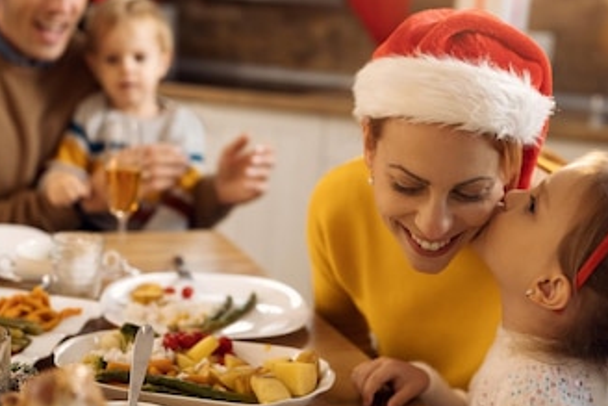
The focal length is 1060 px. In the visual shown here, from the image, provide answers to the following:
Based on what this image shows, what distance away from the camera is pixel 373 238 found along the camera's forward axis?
1.89 meters

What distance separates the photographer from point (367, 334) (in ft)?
6.64

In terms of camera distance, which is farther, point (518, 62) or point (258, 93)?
point (258, 93)

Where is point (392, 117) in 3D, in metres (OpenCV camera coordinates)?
(0.13, -0.13, 1.60)

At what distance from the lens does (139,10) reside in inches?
112

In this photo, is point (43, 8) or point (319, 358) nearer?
point (319, 358)

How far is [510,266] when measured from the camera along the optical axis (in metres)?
1.50

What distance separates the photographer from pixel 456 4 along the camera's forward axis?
4413mm

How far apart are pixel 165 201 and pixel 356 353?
1175mm

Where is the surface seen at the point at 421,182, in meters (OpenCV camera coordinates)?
(0.17, -0.03, 1.54)

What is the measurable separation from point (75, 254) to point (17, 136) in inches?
40.0

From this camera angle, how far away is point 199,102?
4.27m

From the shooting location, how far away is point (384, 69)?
1633 mm

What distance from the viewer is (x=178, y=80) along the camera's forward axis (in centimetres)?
469

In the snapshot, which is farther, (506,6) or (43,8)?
(506,6)

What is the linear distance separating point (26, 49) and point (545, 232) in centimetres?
173

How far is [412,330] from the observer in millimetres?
1840

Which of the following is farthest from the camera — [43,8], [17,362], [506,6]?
[506,6]

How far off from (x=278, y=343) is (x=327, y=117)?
244 cm

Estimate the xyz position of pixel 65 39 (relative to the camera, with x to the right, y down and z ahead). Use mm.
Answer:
(-626, -429, 2806)

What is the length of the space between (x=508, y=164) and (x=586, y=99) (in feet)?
10.0

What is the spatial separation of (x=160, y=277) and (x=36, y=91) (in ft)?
3.48

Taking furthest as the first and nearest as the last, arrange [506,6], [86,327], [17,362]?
[506,6] → [86,327] → [17,362]
